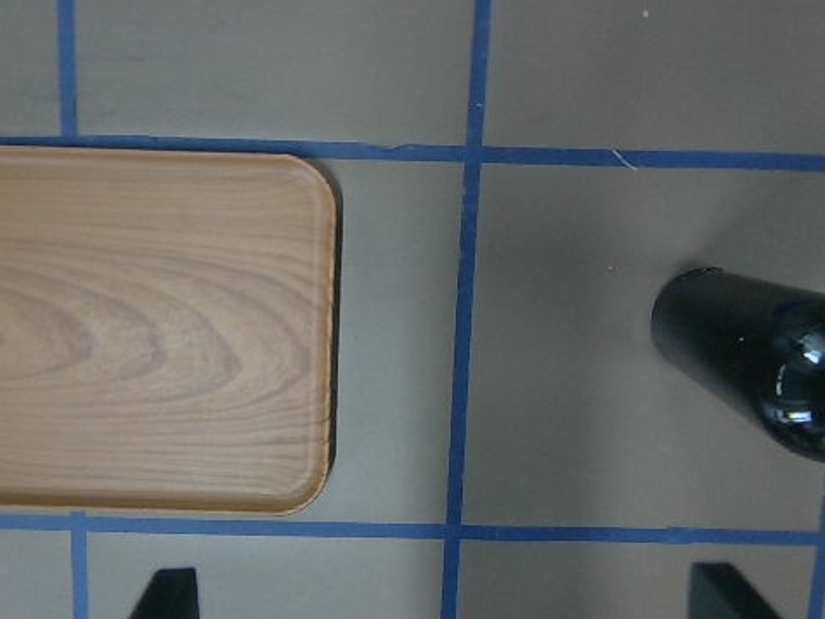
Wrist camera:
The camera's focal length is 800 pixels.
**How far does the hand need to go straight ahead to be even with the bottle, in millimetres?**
178mm

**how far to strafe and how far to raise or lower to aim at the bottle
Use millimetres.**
right: 173mm, up: 8mm

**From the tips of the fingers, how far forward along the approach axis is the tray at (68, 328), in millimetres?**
339mm

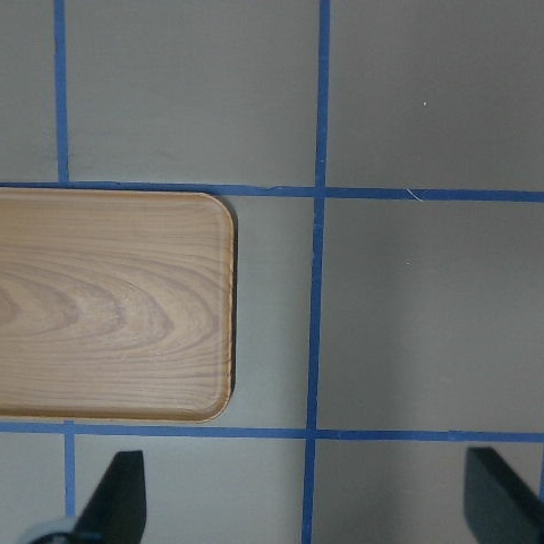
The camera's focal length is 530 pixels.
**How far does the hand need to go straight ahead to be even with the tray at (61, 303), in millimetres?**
350mm

